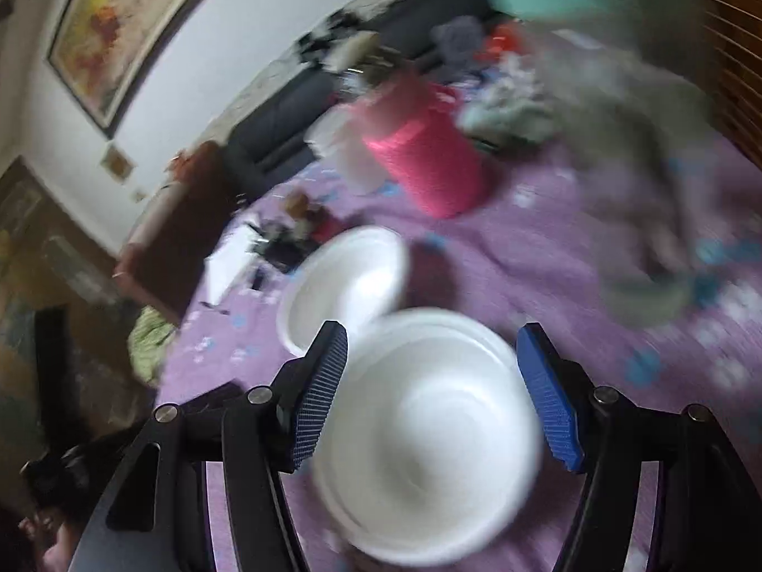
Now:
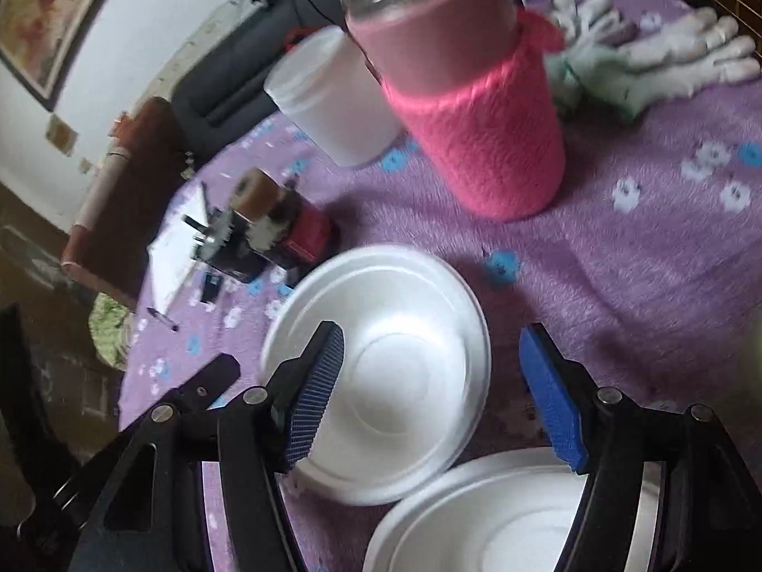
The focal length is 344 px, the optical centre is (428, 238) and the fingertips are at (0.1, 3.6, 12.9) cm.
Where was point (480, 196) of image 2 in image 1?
[425, 200]
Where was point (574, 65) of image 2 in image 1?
[504, 116]
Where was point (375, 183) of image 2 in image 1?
[377, 204]
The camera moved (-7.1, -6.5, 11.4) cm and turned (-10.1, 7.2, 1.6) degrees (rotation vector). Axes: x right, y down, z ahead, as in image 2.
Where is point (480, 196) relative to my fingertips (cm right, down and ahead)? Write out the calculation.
In image 1: (425, 200)
Lens distortion: small
Corrected for the turn = (425, 200) rotated by (10.1, -7.2, -1.6) degrees = (378, 137)
Disparity in x = 378 - 480 = -102 px
Pixels from centre = 378 - 428 = -50 px
Depth = (focal length × move right - pixels from centre × move ahead) / disparity = (344 × (-7.1) - (-50) × 11.4) / (-102) = (-2442.4 - (-570)) / (-102) = -1872.4 / (-102) = 18.4 cm
Right of the camera = (x - centre x) × depth / focal length = (480 - 428) × 18.4 / 344 = 2.8 cm
Down from the camera = (y - centre y) × depth / focal length = (196 - 238) × 18.4 / 344 = -2.2 cm
Offset = (right, down, depth) - fingertips = (2.8, -2.2, 18.4) - (0.1, 3.6, 12.9) = (2.7, -5.8, 5.5) cm
Between the fingers? no
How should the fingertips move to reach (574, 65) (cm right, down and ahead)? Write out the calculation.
In image 1: (504, 116)
Lens distortion: too large to triangulate
Depth ≈ 20.4 cm
Right of the camera ≈ 10.3 cm
Down from the camera ≈ -12.2 cm
Offset = (right, down, depth) - fingertips = (10.3, -12.2, 20.4) - (0.1, 3.6, 12.9) = (10.2, -15.8, 7.5) cm
Between the fingers? no
